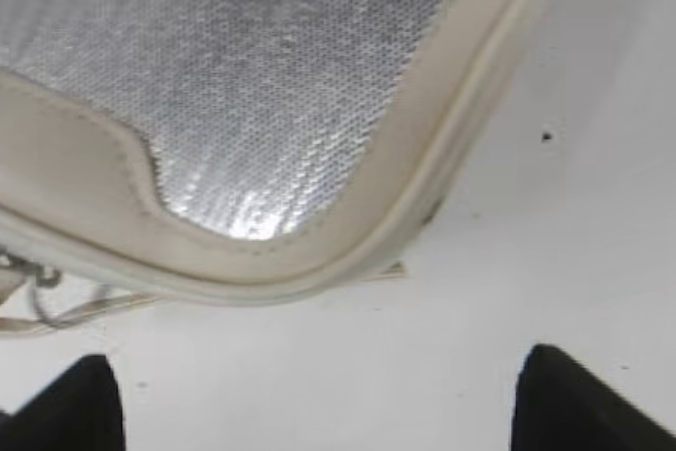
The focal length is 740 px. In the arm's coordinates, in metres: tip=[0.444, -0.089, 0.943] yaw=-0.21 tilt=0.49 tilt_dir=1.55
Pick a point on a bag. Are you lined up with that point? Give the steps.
Bag: pixel (200, 111)
Going straight down, the gripper lands at: (356, 346)
Error right in the image ≈ -0.027 m
Error up in the image ≈ 0.058 m
Image right, in the arm's axes = (cos(yaw), sin(yaw)) = (cos(-0.21), sin(-0.21)) = (0.978, -0.208)
Image up, in the arm's axes = (-sin(yaw), cos(yaw)) = (0.208, 0.978)
Move = error right × image right + error up × image up = -0.027 × (0.978, -0.208) + 0.058 × (0.208, 0.978) = (-0.014, 0.062) m
Target = tip + move = (0.444, -0.089) + (-0.014, 0.062) = (0.430, -0.027) m
Distance to move = √((-0.014)² + 0.062²) = 0.064 m
Lined up (within 0.02 m)? 0.064 ≥ 0.02, so no
